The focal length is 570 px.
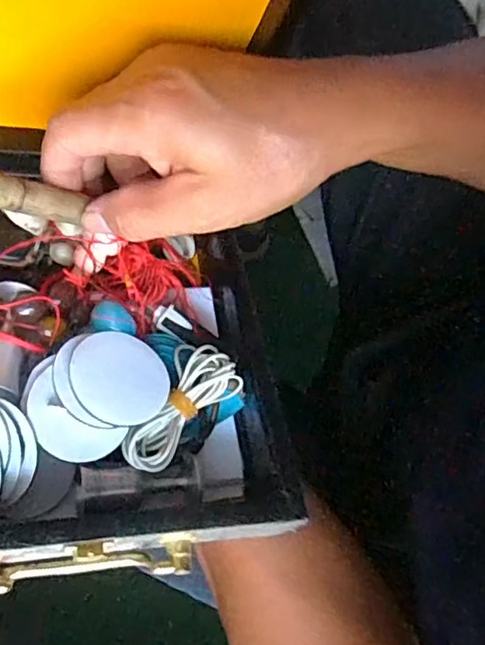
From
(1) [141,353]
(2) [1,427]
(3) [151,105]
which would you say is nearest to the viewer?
(3) [151,105]

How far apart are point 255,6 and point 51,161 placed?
0.394ft

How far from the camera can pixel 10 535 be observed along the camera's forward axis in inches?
8.86

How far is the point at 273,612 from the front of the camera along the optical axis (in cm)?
32.6

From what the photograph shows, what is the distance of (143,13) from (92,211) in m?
0.097

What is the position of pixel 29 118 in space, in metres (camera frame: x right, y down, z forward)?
(-0.118, -0.114, 0.289)

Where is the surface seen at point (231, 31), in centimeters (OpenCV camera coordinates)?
(-0.7, -14.3, 26.8)

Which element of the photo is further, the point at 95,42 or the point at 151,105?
the point at 95,42

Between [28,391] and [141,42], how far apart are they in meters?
0.179

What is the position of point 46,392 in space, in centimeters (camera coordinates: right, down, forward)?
(-9.4, 3.2, 26.1)

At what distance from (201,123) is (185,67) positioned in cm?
2.6

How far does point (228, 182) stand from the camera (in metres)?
0.230

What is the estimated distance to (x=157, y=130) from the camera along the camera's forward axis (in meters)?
0.216

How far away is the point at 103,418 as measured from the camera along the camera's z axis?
0.255 m

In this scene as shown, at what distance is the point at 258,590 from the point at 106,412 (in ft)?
0.463

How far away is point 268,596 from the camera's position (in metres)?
0.329

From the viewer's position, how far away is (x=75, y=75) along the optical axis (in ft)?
0.895

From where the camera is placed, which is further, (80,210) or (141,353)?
(141,353)

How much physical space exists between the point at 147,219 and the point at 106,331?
6.9 cm

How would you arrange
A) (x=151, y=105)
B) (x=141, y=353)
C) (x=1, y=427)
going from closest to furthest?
(x=151, y=105) → (x=1, y=427) → (x=141, y=353)

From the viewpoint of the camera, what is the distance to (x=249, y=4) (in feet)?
0.839

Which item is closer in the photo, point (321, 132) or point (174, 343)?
point (321, 132)

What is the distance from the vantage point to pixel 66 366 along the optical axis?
260mm
